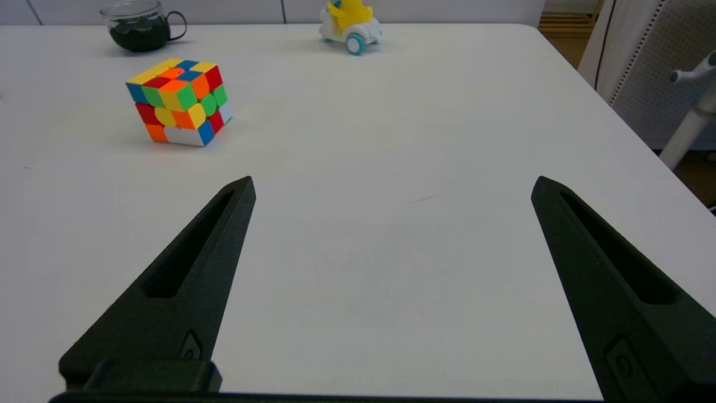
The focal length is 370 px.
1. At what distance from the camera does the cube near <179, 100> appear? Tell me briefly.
Approximately 35 cm.
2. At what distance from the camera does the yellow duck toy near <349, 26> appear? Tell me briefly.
Approximately 52 cm.
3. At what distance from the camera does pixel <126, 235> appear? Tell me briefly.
Approximately 31 cm.
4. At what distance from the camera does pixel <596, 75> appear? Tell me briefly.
Approximately 114 cm.
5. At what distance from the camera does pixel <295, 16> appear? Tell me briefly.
Approximately 65 cm.
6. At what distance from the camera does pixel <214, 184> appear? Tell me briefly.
Approximately 34 cm.
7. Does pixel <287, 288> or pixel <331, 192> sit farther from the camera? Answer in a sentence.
The farther one is pixel <331, 192>.
